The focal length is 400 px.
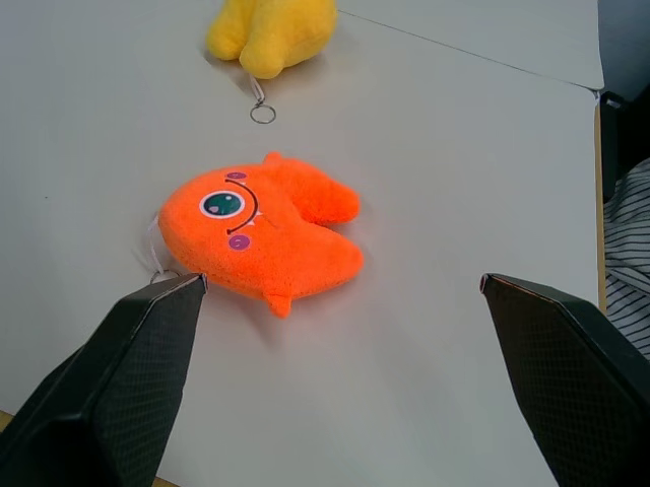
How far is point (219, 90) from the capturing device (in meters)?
0.310

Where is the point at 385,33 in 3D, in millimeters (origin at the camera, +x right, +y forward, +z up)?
(61, 379, 197)

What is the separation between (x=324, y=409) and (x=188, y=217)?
119 millimetres

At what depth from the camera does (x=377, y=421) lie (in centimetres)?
20.5

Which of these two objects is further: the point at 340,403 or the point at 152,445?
the point at 340,403

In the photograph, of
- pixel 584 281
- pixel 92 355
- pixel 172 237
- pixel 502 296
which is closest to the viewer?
pixel 92 355

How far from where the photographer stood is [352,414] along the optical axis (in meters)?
0.206

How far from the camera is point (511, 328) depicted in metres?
0.090

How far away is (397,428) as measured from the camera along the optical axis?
0.664ft

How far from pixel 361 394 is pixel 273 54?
24.0cm

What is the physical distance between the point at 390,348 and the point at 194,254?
0.385ft

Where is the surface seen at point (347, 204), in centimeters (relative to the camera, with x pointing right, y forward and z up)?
(1.7, 24.6, 2.3)

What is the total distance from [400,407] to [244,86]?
256mm

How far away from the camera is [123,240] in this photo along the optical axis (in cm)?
23.8

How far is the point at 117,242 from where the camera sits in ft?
0.777

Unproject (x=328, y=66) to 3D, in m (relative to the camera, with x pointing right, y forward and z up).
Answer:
(0.007, 0.341, 0.150)

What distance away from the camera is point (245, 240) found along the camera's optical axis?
195 mm

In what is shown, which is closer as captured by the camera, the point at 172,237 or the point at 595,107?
the point at 172,237

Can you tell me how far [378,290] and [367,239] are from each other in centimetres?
3.5

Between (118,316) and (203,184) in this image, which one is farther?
(203,184)

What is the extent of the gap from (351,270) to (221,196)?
0.263 feet

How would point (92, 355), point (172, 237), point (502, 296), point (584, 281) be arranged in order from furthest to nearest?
point (584, 281)
point (172, 237)
point (502, 296)
point (92, 355)

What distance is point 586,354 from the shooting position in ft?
0.211
